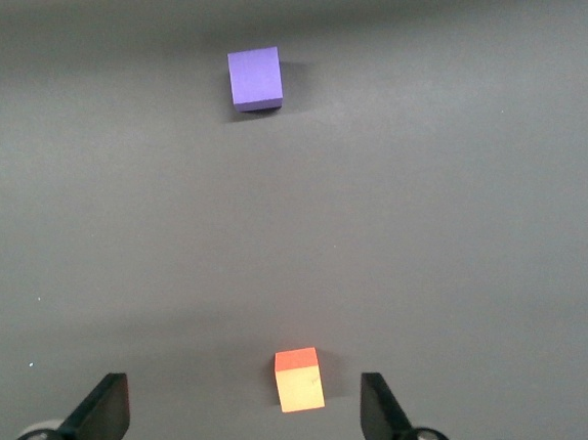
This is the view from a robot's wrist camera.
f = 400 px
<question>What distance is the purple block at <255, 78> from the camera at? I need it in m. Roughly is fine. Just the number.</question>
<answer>0.48</answer>
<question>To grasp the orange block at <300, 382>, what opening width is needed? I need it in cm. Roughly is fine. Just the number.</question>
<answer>6</answer>
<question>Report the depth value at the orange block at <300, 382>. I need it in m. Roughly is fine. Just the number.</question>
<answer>0.55</answer>
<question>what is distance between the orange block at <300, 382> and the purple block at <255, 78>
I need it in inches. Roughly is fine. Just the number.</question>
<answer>16</answer>
